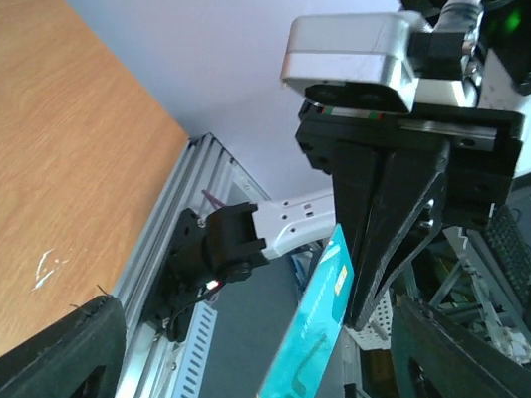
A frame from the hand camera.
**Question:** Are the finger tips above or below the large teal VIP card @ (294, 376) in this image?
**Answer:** Above

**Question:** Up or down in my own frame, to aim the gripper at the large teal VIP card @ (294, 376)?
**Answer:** Down

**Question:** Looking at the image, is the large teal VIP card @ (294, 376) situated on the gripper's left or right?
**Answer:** Right

